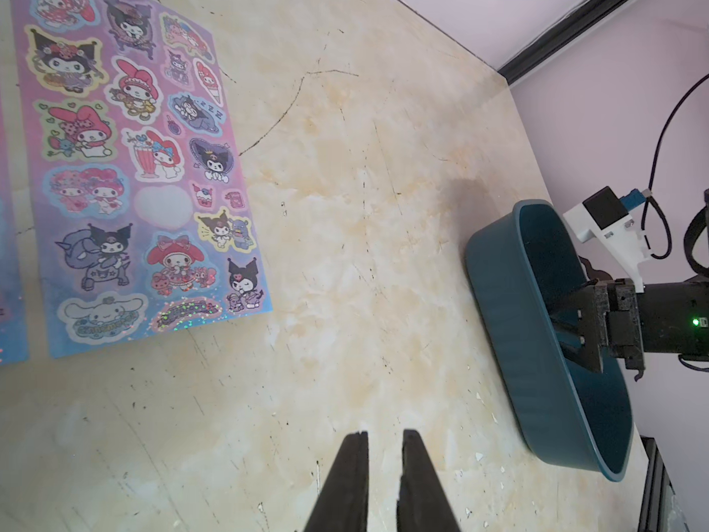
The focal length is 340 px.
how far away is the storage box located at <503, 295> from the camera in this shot 0.299 m.
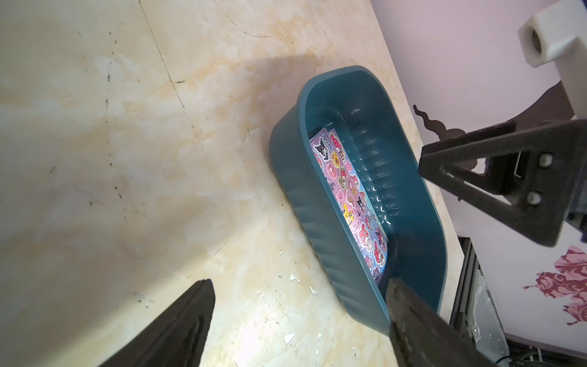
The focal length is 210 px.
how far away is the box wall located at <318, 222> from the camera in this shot 0.169 m.
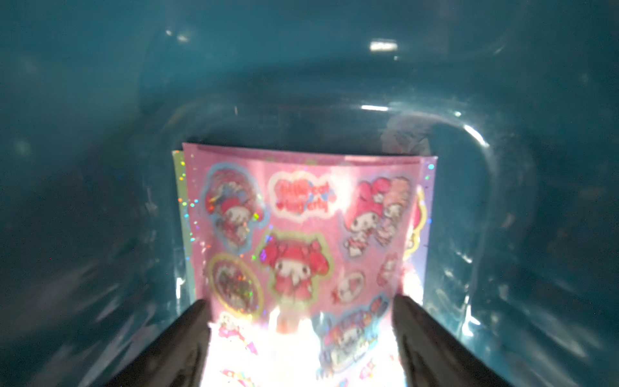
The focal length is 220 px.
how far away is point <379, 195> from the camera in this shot 0.076 m.
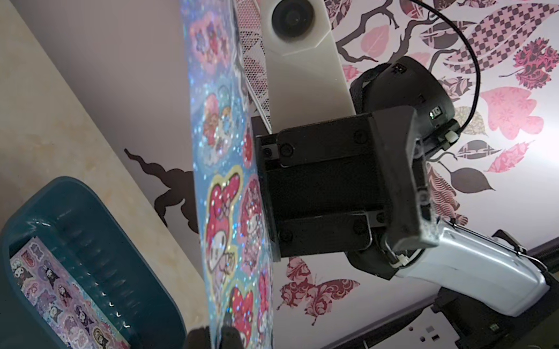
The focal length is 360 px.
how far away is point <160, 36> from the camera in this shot 0.637 m.
